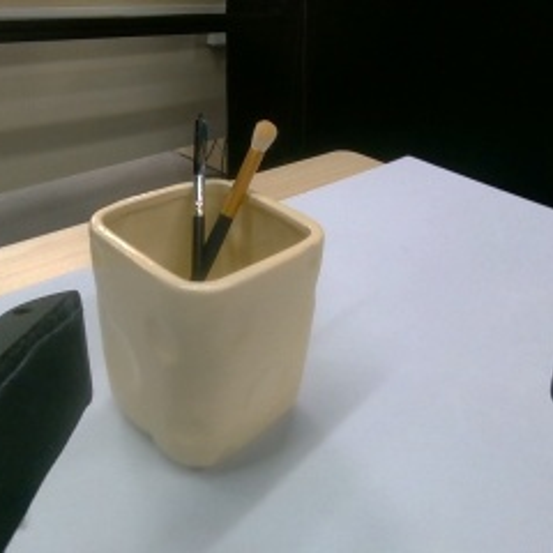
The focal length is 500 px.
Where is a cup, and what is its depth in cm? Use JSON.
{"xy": [206, 339], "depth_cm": 18.8}
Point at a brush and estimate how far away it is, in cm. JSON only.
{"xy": [263, 132], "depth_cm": 23.5}
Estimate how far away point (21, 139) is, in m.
1.347
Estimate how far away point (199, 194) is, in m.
0.248
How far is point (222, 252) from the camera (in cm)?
27.3
